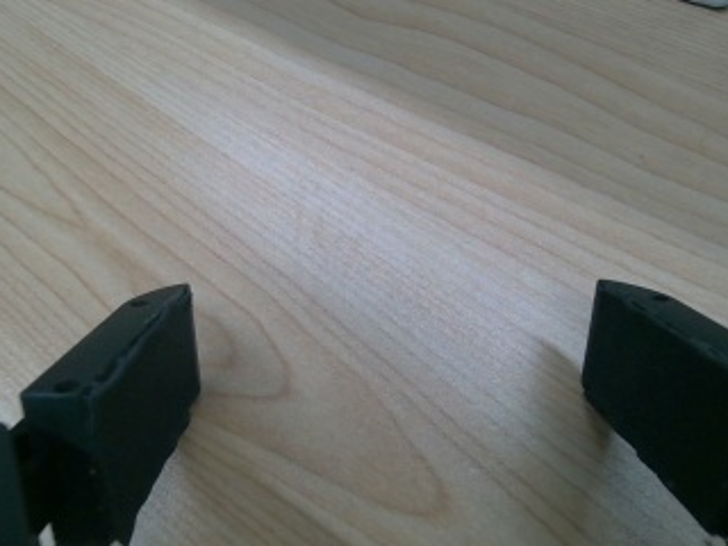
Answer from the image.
- I need to know which of the spot at pixel x=337, y=431 and the spot at pixel x=476, y=192 is farther from the camera. Use a full sentence.
- Checking the spot at pixel x=337, y=431 against the spot at pixel x=476, y=192, the farther from the camera turns out to be the spot at pixel x=476, y=192.
- I'd like to know the distance between the spot at pixel x=290, y=64 and the spot at pixel x=337, y=431. Round it. Reply in plain English.
- Straight-line distance, the spot at pixel x=290, y=64 to the spot at pixel x=337, y=431: 0.11 metres.
- Can you tell me whether the spot at pixel x=290, y=64 or the spot at pixel x=374, y=381 is closer to the camera? Use a full sentence.
- Looking at the spot at pixel x=290, y=64 and the spot at pixel x=374, y=381, what sits nearer the lens is the spot at pixel x=374, y=381.
- how far is the spot at pixel x=310, y=483 from the spot at pixel x=371, y=344 in real life
Round it. Use a full sentence.
- The Euclidean distance from the spot at pixel x=371, y=344 to the spot at pixel x=310, y=483 measures 0.03 metres.
- what depth is the spot at pixel x=371, y=344 at
Round it. Use a full sentence.
- From the lens, the spot at pixel x=371, y=344 is about 0.10 metres away.
- Out of the spot at pixel x=606, y=246 and the spot at pixel x=310, y=483, which one is the farther away? Use a full sentence.
- Of the spot at pixel x=606, y=246 and the spot at pixel x=310, y=483, the more remote from the camera is the spot at pixel x=606, y=246.
